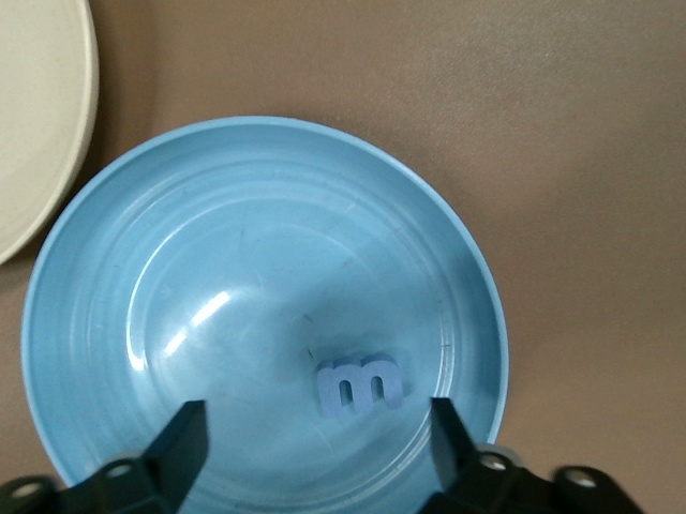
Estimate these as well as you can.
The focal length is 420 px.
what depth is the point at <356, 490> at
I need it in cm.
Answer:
18.7 cm
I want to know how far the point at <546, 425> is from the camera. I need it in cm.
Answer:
19.1 cm
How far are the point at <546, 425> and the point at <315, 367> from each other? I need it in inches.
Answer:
4.3 in
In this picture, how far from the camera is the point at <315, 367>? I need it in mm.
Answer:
187 mm
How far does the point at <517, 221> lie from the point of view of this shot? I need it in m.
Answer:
0.181 m
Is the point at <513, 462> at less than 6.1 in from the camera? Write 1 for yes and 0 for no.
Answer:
1
